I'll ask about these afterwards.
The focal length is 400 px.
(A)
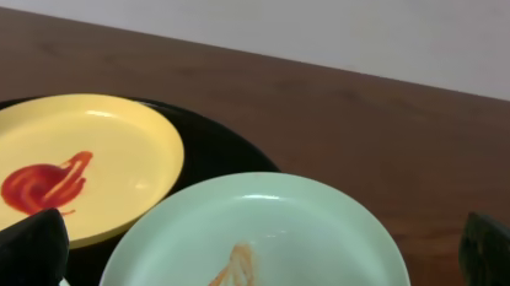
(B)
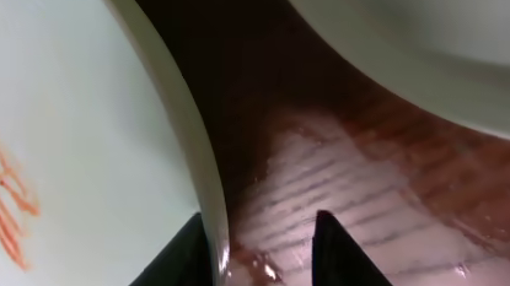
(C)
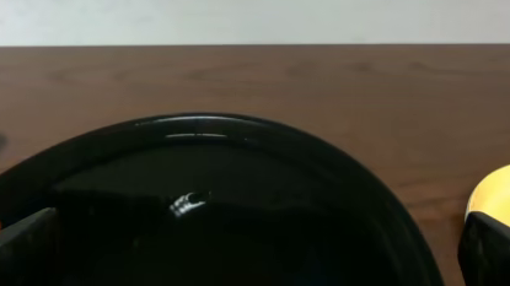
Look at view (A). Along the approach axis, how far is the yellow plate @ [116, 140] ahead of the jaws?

0.246 metres

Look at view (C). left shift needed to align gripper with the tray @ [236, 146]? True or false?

true

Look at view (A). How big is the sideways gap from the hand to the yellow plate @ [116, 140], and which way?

left: 0.133 metres

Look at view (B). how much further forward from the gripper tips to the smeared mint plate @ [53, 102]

0.043 metres

